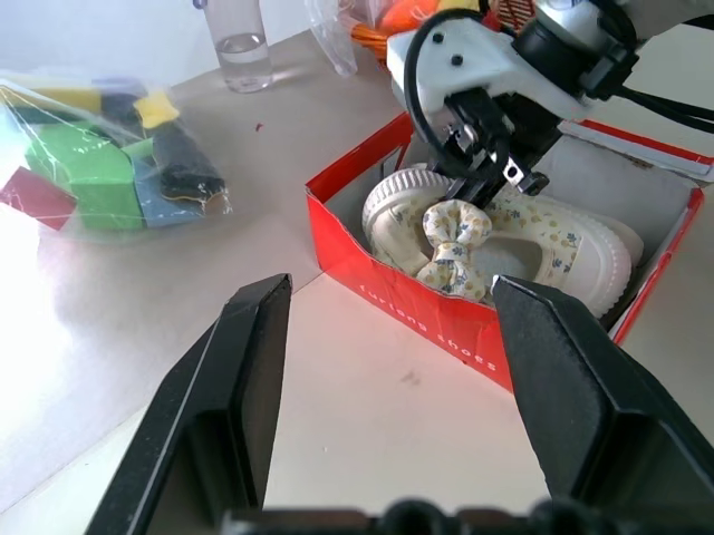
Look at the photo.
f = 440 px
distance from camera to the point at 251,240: 365 mm
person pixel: not found
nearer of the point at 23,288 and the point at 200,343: the point at 200,343
